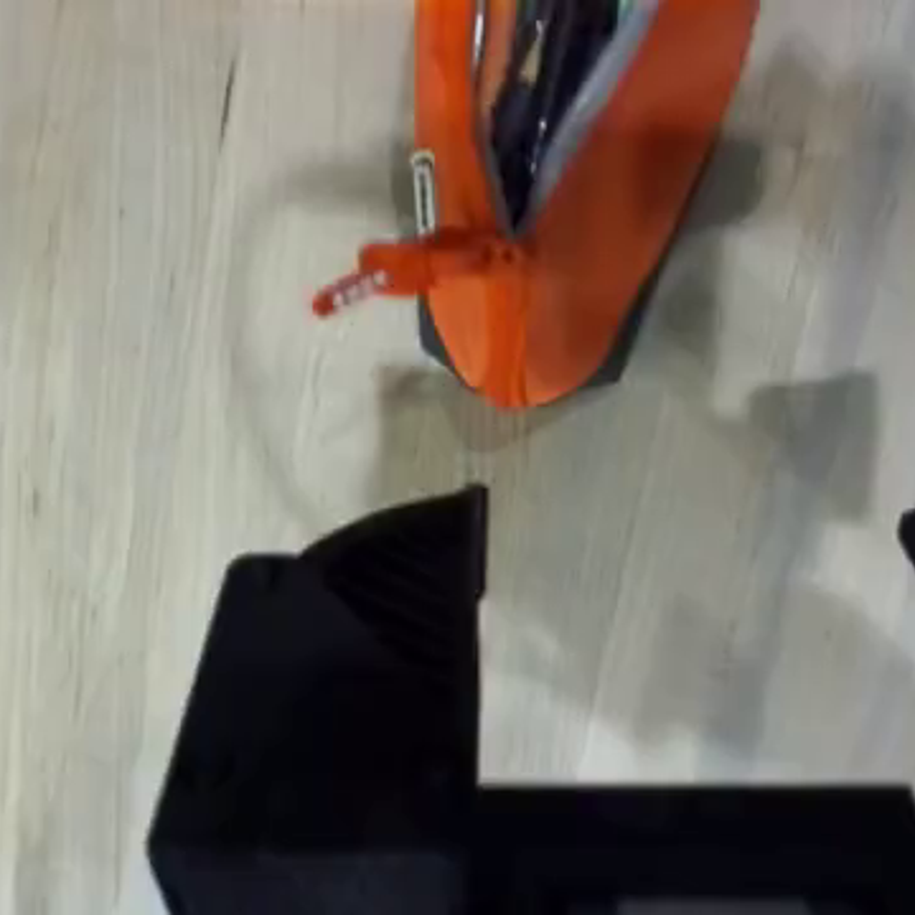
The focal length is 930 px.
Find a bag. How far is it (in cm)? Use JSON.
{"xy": [565, 181], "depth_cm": 25.6}
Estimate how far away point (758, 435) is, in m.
0.356
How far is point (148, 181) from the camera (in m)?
0.349
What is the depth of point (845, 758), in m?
0.375
